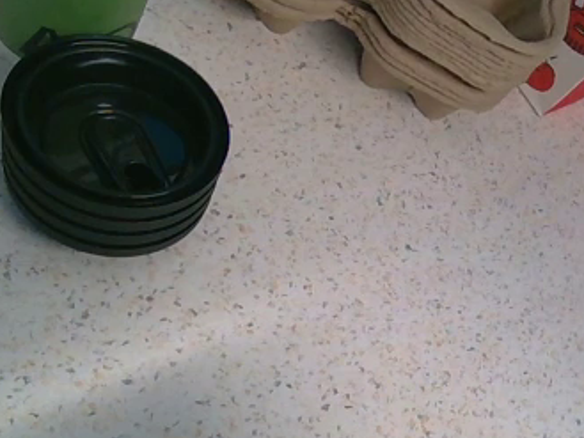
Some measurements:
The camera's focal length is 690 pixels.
Question: To bring the round black plastic lid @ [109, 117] to the middle of the view, should the image content be dragged left or right?
Answer: right

Question: Where should a robot be, left or right of the round black plastic lid, to pull it away from the side edge of the picture it's nearest?
Answer: right

